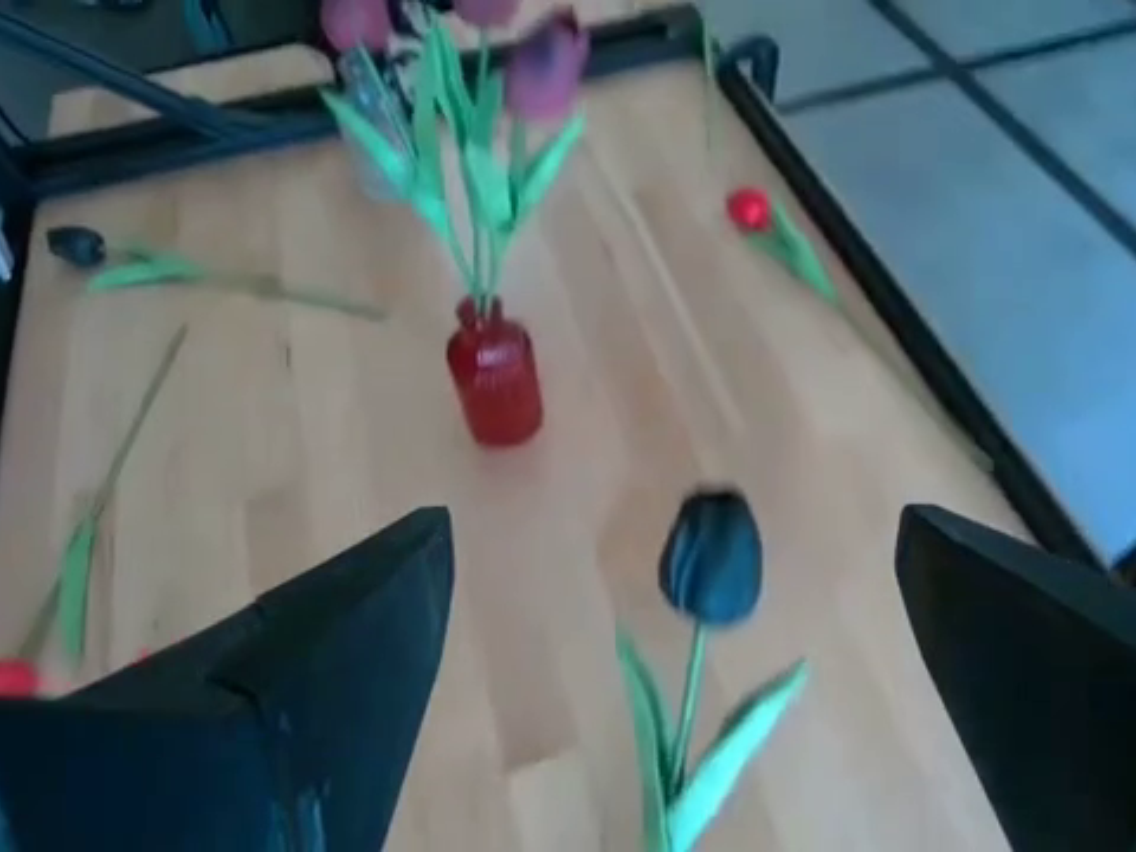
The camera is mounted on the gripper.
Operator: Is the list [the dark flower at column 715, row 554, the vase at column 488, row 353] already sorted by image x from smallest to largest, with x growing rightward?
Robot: no
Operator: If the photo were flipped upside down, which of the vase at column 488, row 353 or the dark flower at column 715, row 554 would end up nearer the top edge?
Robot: the dark flower
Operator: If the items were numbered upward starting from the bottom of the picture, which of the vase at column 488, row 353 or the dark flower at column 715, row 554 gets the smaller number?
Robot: the dark flower
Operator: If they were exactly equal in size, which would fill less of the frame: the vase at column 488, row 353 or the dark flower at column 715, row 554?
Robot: the vase
